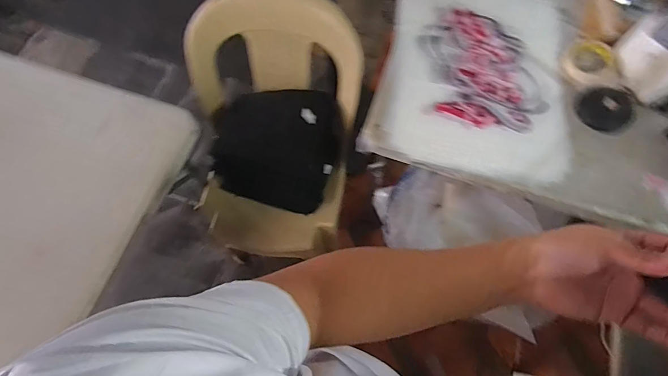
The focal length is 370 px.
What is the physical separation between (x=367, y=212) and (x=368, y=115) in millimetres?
741

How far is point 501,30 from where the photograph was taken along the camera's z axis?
867mm

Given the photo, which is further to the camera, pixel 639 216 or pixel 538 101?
pixel 538 101

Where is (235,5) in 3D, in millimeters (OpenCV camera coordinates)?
(-235, -437, 881)

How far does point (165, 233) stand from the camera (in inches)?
60.46

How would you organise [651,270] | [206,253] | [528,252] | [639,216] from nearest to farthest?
[651,270] < [528,252] < [639,216] < [206,253]

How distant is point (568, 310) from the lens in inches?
12.68

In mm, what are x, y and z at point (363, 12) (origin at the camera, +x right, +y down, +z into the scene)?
(172, -1015, 2122)

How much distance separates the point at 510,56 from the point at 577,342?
3.457ft

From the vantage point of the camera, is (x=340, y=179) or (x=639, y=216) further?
(x=340, y=179)

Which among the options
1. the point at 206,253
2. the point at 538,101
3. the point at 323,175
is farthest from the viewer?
the point at 206,253

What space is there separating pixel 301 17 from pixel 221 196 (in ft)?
1.741

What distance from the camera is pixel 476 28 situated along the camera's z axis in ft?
2.859

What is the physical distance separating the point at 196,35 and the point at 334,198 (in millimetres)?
562

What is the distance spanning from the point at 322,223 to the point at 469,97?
519 millimetres

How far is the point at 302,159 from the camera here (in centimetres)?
96.9

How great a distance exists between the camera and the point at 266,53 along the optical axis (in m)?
0.967

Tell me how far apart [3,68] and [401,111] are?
3.435ft

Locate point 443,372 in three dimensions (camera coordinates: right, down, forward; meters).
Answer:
(0.380, 0.641, 1.275)

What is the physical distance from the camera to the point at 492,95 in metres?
0.798

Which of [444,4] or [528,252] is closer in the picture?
[528,252]

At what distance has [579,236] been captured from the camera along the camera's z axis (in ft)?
1.017

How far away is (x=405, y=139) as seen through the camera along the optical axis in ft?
2.524
